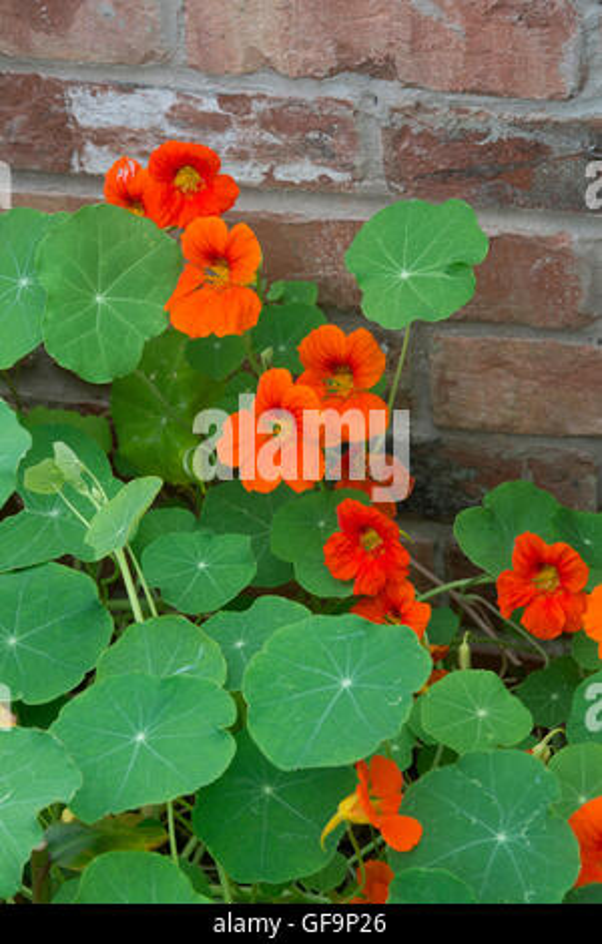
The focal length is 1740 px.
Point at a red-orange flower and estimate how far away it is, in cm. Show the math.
Position in the image: (275, 436)
Edge pixels: (265, 491), (285, 370)
Size in pixels = sqrt((285 - 265)**2 + (491 - 370)**2) = 123 px
Real size ~ 7.2 cm
Distance from the camera = focal length * real size / size in pixels = 1740 * 7.2 / 123 = 101.9 cm
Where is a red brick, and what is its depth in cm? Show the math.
Position in the image: (530, 284)
Edge pixels: (454, 316), (588, 276)
Size in pixels = sqrt((588 - 454)**2 + (316 - 276)**2) = 140 px
Real size ~ 8.8 cm
Distance from the camera = focal length * real size / size in pixels = 1740 * 8.8 / 140 = 109.4 cm
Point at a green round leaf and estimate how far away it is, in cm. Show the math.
Position in the image: (332, 689)
Edge pixels: (249, 726), (422, 649)
Size in pixels = sqrt((422 - 249)**2 + (726 - 649)**2) = 189 px
Real size ~ 9.7 cm
Distance from the camera = focal length * real size / size in pixels = 1740 * 9.7 / 189 = 89.3 cm
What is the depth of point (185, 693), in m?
0.905
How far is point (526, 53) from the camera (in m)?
1.045
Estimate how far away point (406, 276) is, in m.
1.038
